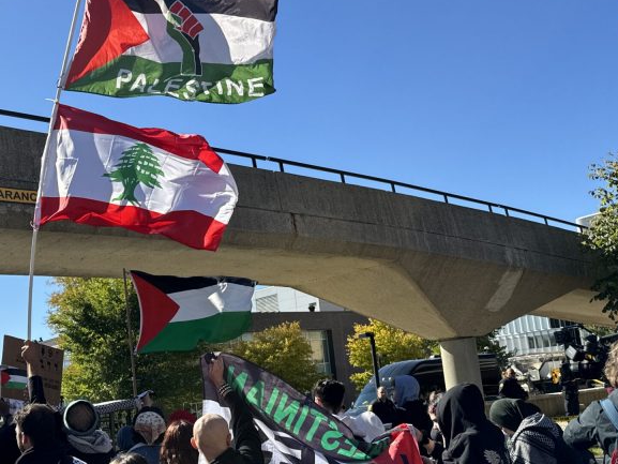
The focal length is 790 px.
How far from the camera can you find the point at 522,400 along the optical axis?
6.24 meters

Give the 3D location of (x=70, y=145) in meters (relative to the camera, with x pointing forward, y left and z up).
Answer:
(9.07, 2.80, 1.02)

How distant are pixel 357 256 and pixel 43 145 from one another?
24.4 feet

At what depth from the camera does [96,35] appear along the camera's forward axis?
9.39 m

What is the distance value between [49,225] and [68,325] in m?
19.4

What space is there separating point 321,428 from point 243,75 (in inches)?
266

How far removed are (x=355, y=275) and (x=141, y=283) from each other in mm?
9197

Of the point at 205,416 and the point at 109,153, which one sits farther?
the point at 109,153

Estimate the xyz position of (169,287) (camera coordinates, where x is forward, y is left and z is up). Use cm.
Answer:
(1039, 186, -74)

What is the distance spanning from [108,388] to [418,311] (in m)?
14.7

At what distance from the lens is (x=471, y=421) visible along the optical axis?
467 centimetres

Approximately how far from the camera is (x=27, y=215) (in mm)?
11753

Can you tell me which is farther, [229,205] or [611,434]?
[229,205]

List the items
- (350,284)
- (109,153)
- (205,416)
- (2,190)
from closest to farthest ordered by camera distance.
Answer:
(205,416) < (109,153) < (2,190) < (350,284)

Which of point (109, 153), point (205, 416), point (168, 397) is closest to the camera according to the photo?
point (205, 416)

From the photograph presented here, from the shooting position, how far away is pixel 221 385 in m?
4.65

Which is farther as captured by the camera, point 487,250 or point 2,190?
point 487,250

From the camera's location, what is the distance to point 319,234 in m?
15.9

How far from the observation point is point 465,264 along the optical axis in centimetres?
1961

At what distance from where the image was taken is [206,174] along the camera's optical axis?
1034 centimetres

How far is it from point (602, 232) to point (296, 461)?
63.7 ft

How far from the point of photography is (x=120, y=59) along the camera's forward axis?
9.59 metres

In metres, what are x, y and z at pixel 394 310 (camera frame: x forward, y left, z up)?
(20.34, -2.17, -2.00)
